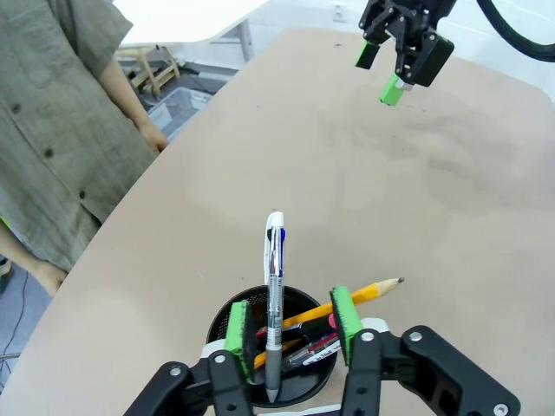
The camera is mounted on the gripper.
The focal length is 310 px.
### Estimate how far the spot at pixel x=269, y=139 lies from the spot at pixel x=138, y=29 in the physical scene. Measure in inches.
21.8 in

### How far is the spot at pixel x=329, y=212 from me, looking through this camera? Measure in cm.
33.3 cm

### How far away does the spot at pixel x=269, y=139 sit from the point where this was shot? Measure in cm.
39.2 cm

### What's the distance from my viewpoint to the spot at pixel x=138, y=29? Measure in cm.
63.9 cm

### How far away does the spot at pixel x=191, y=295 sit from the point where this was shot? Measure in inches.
11.6 in

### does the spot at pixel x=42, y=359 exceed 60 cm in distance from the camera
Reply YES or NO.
NO

